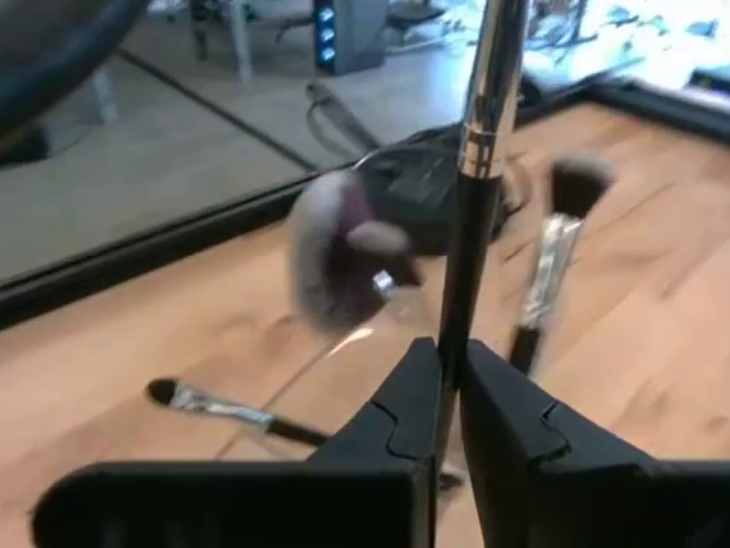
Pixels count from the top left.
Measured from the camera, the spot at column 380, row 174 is 39 centimeters away.
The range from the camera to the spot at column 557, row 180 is 19 centimeters.
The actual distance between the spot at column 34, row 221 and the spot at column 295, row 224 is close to 217 centimeters.
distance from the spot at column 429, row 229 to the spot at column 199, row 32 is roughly 376 centimeters
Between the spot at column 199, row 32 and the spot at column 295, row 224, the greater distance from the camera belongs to the spot at column 199, row 32.
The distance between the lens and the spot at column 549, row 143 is 52 centimeters.
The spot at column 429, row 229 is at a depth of 35 centimeters.
